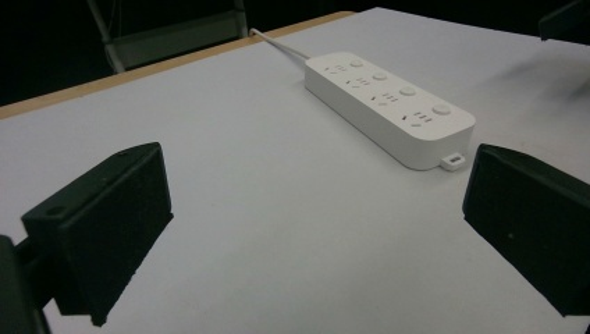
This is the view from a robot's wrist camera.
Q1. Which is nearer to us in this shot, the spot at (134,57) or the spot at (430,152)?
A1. The spot at (430,152)

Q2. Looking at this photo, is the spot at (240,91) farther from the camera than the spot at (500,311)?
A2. Yes

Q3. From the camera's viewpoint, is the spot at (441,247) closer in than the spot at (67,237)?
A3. No

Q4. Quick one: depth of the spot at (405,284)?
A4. 6.9 in

